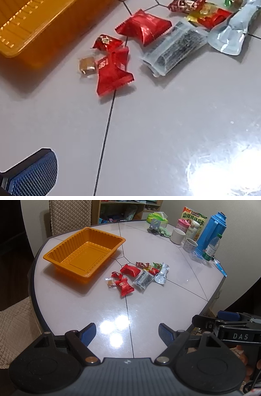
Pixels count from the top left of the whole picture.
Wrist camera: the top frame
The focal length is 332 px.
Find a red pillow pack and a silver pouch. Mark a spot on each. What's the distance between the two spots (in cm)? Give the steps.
Red pillow pack: pixel (143, 28), depth ≈ 43.1 cm
Silver pouch: pixel (241, 26), depth ≈ 41.5 cm
Offset across the image ≈ 12.5 cm
Depth offset = 43.1 − 41.5 = 1.6 cm
Straight-line distance = √(offset across the image² + depth offset²) = √(12.5² + 1.6²) = 12.6 cm
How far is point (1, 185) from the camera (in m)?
0.089
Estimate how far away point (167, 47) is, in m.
0.411
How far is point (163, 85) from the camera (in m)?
0.406
